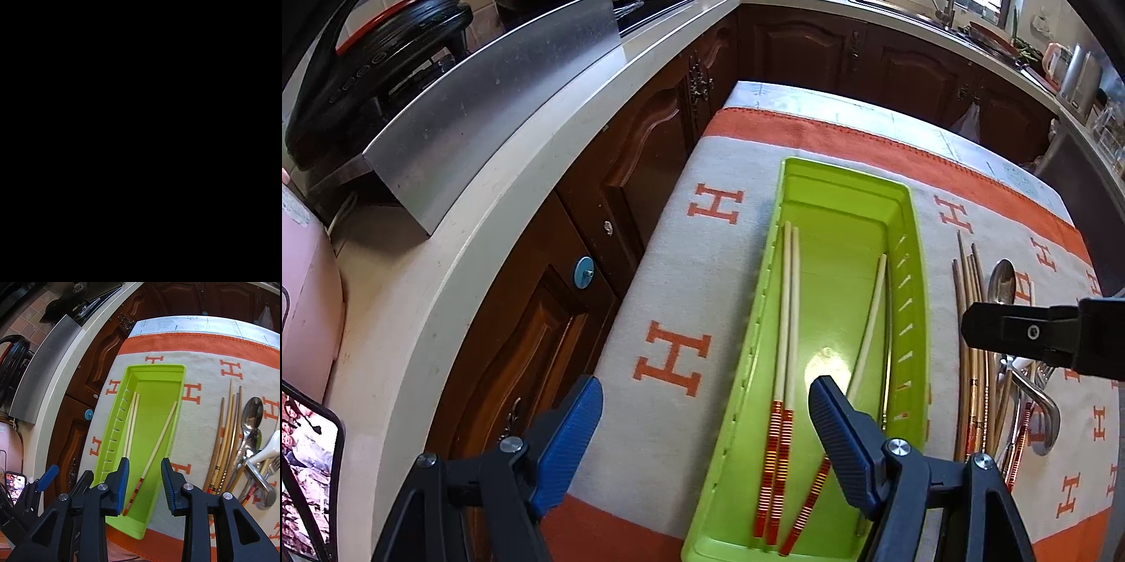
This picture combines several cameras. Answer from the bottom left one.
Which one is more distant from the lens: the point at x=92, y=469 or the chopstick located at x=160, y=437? point at x=92, y=469
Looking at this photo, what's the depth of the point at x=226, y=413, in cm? 19.1
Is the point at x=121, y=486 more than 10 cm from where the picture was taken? No.
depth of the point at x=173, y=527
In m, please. 0.171
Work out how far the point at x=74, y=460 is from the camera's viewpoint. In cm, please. 38.9
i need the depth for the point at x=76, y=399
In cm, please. 36.9
